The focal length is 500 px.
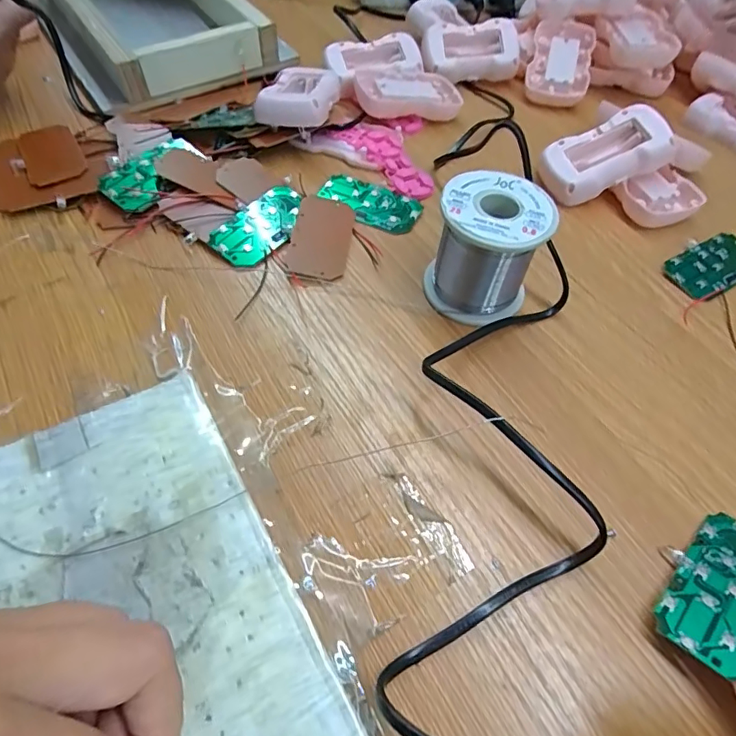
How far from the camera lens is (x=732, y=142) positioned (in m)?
0.426

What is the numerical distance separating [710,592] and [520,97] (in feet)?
1.432

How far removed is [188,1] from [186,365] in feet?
1.495

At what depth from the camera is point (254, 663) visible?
7.51 inches

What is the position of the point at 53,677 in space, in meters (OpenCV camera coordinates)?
(-0.081, 0.079, 0.128)

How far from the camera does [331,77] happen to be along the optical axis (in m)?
0.413

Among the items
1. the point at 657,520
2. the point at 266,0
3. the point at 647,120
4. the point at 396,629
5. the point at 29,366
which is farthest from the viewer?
the point at 266,0

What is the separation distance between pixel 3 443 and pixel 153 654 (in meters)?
0.151

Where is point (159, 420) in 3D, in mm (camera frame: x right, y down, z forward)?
(-103, 26, 247)

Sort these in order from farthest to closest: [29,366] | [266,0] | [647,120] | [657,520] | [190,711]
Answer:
[266,0] → [647,120] → [29,366] → [657,520] → [190,711]

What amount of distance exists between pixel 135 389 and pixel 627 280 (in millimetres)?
309

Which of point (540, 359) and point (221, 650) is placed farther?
point (540, 359)

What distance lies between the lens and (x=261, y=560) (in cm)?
21.2

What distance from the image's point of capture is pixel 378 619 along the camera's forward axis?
0.681 feet

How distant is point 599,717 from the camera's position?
0.192m

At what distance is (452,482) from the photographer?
24.3cm

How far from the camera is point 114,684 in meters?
0.139

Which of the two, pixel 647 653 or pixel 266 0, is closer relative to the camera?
pixel 647 653

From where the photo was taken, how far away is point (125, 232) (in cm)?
33.2

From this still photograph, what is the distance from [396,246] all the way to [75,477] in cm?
23.2

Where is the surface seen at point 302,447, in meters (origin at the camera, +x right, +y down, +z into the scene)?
(-0.032, 0.040, 0.249)

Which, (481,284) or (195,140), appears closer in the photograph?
(481,284)

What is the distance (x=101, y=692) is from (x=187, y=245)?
0.258 m
